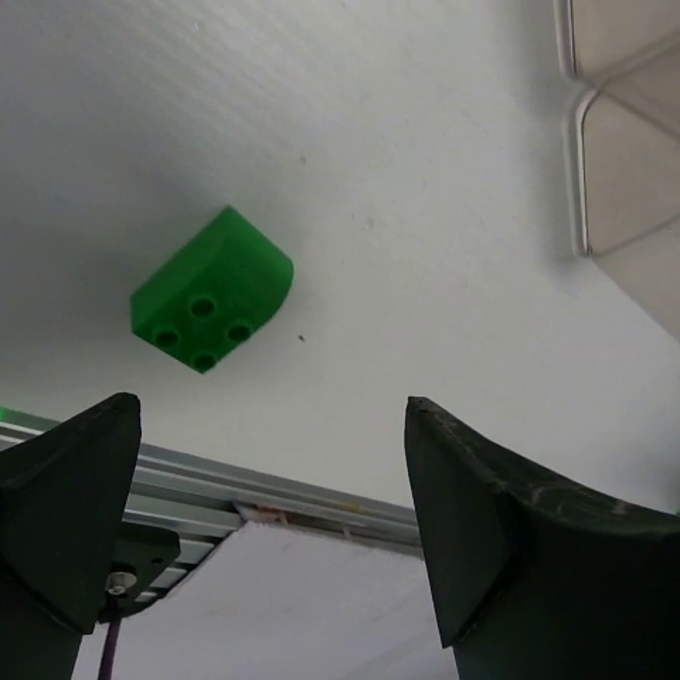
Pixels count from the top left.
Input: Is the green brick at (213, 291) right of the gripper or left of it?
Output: Left
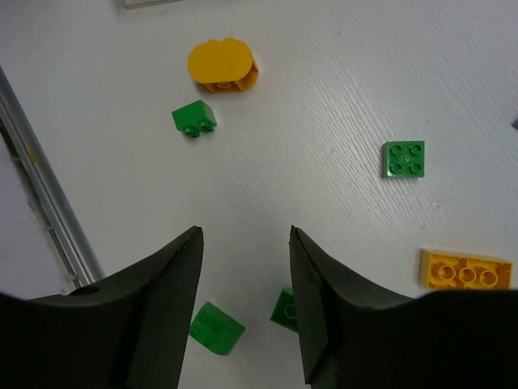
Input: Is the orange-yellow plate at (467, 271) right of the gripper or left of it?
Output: Right
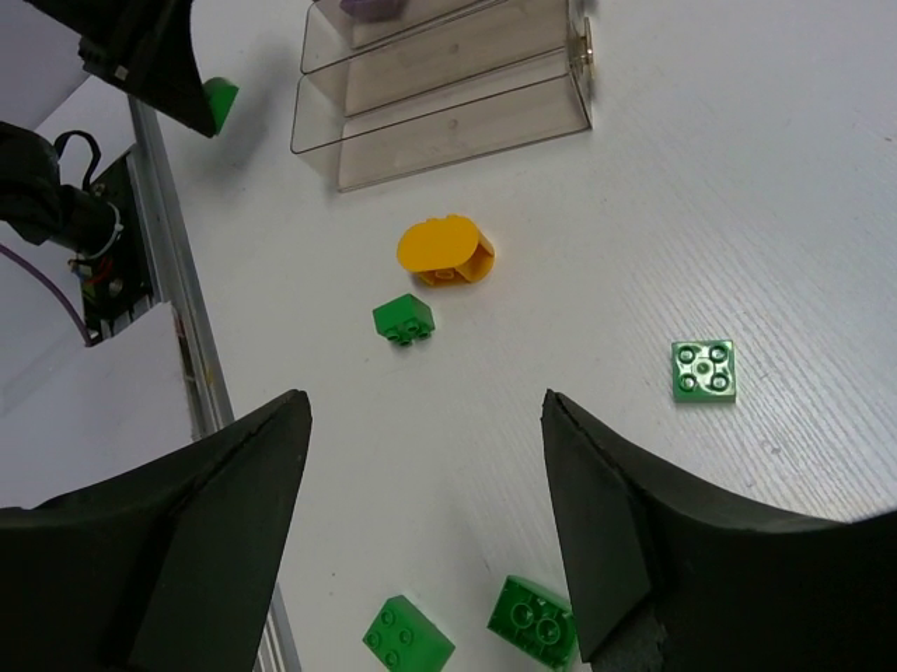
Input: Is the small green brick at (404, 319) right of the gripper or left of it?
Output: Left
